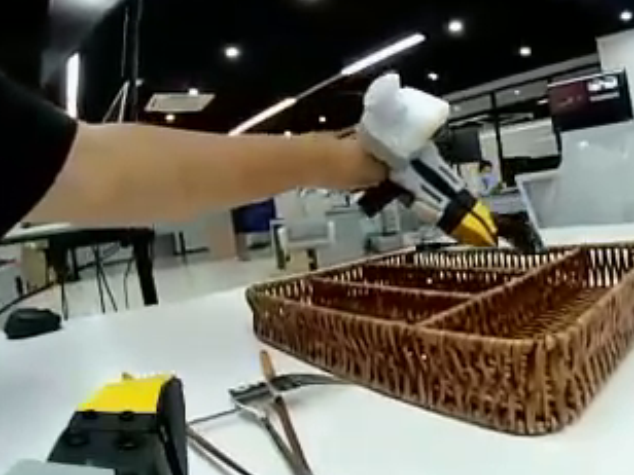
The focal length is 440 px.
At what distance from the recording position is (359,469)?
0.20m

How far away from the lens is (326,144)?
0.43 metres

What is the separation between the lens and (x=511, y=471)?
0.533 feet

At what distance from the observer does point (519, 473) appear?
0.16 metres

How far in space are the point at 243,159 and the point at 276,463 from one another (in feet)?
0.85

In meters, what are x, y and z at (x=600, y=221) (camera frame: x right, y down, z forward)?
(0.680, -0.028, 0.895)

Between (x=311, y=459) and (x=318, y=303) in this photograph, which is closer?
(x=311, y=459)

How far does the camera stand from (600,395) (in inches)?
7.78

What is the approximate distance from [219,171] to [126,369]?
0.21m

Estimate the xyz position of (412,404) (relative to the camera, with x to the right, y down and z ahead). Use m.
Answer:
(0.054, 0.104, 0.251)

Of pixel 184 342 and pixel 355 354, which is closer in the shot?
pixel 355 354

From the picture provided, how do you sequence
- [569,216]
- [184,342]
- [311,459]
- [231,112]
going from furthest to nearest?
[231,112], [569,216], [184,342], [311,459]

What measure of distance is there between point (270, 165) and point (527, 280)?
247 mm

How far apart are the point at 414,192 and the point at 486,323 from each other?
0.17 metres

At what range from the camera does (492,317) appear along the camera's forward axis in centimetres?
29.2

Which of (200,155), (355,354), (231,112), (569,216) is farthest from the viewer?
(231,112)

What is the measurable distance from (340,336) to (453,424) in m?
0.11

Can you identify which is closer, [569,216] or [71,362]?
[71,362]

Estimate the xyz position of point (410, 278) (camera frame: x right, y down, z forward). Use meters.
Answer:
(0.104, 0.047, 0.478)

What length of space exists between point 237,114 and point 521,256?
210.31 inches

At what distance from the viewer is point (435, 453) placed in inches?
7.70

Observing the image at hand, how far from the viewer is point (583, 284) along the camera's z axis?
371 mm

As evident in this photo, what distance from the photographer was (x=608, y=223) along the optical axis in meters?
0.87
